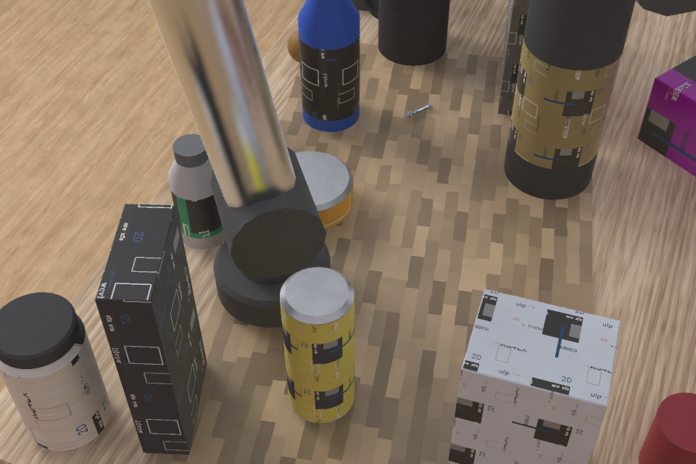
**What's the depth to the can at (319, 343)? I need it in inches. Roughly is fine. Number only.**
26

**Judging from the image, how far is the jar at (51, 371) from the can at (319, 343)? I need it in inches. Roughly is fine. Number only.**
7

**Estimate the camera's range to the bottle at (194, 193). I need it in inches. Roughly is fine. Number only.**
32

